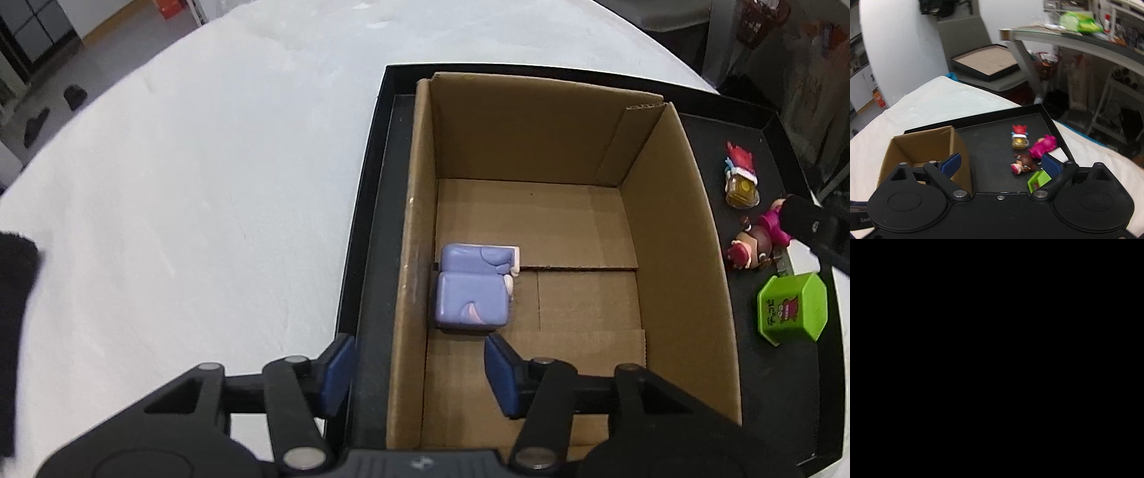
depth reading for the brown-haired doll near (1022, 165) = 25.2 centimetres
depth order point (920, 83) vs the cluttered desk near (1079, 39) - farther = point (920, 83)
point (1090, 195) depth from viewpoint = 4.8 centimetres
point (997, 9) camera distance = 72.5 centimetres
